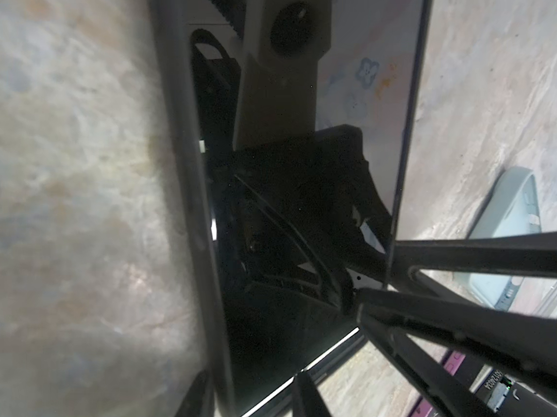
The along-axis distance from the fingertips to the glossy phone at (x=298, y=205) works out to two centimetres.
The gripper is lined up with the glossy phone at (x=298, y=205) once it moves one centimetre to the right and five centimetres up.
